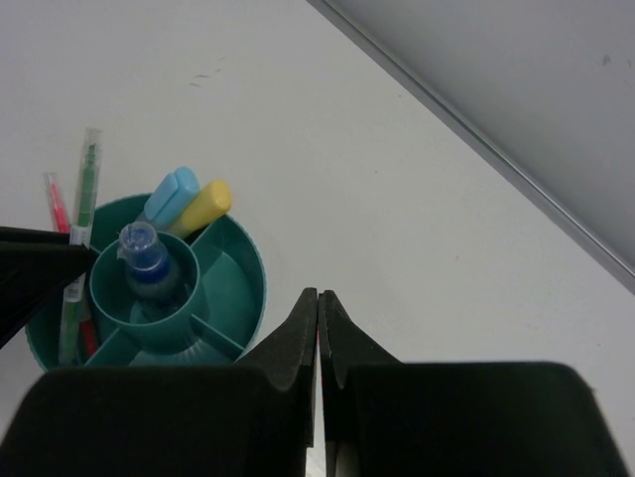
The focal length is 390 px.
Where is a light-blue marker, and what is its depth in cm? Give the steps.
Position in the image: (177, 189)
Endpoints: (156, 189), (183, 210)
Size in pixels = √((183 − 156)² + (210 − 189)²) = 34 px
Actual size ≈ 2.2 cm
Distance from the camera = focal length × actual size / size in pixels = 390 × 2.2 / 34 = 25.2 cm
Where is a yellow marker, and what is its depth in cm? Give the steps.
Position in the image: (212, 203)
Endpoints: (191, 202), (211, 222)
Size in pixels = √((211 − 191)² + (222 − 202)²) = 28 px
Actual size ≈ 1.8 cm
Distance from the camera = focal length × actual size / size in pixels = 390 × 1.8 / 28 = 25.1 cm
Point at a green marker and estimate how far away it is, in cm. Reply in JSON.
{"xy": [75, 293], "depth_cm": 23.2}
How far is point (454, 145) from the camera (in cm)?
49.8
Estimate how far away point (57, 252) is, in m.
0.196
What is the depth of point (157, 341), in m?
0.249
